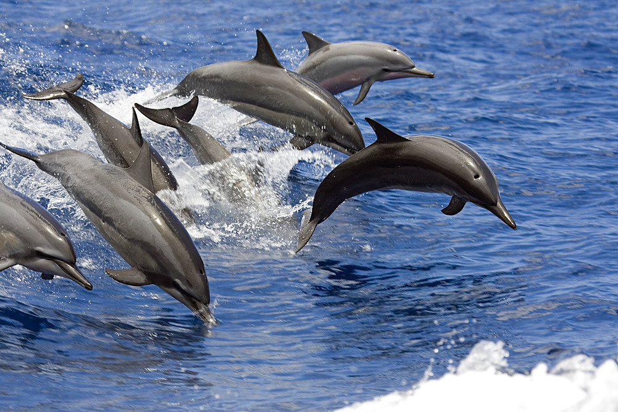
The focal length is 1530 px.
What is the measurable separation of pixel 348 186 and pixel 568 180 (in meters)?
8.16

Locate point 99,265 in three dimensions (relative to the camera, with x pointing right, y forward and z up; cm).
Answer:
(-228, 1662, -64)

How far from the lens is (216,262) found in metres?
17.3

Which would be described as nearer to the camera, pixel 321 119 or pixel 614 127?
pixel 321 119

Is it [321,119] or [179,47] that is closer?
[321,119]

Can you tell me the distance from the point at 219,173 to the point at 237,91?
152 centimetres

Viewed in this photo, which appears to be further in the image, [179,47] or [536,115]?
[179,47]

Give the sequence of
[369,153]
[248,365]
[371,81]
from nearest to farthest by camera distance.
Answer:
1. [248,365]
2. [369,153]
3. [371,81]

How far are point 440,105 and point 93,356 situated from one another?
1978cm

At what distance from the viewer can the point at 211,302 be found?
15234mm

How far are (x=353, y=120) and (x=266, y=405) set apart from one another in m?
7.28

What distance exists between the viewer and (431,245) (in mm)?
18719

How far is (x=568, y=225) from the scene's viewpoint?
1967 cm

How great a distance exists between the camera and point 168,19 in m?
47.2

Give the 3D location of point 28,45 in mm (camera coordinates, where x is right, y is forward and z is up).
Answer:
(-6770, 37000, 3881)

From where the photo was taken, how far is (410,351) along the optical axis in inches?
526

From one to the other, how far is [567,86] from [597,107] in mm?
3000

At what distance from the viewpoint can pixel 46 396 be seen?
37.4 feet

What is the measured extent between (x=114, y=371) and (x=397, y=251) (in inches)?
259

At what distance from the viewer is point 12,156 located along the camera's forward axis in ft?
69.2

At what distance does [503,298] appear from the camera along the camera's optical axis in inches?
607

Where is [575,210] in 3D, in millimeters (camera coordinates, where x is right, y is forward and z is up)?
(3615, 20812, -67)

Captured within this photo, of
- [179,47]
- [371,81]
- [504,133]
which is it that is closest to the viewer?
[371,81]
